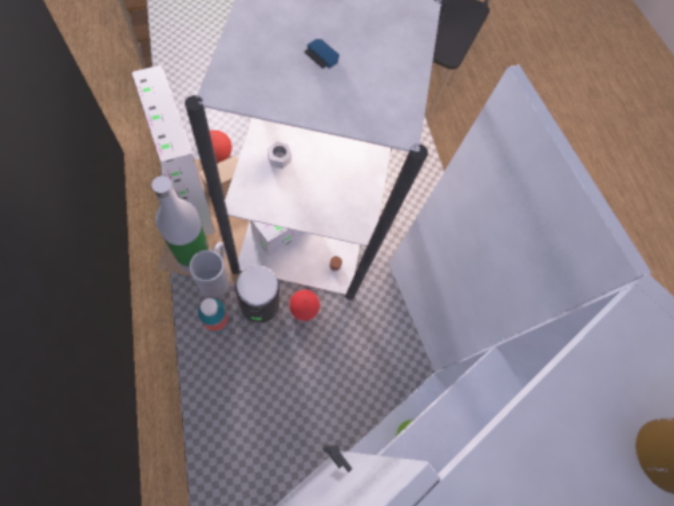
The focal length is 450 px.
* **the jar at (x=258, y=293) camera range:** 82 centimeters.
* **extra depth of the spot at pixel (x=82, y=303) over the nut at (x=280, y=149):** 48 centimeters.
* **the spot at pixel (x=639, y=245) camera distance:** 218 centimeters.
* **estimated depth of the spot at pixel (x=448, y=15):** 197 centimeters.
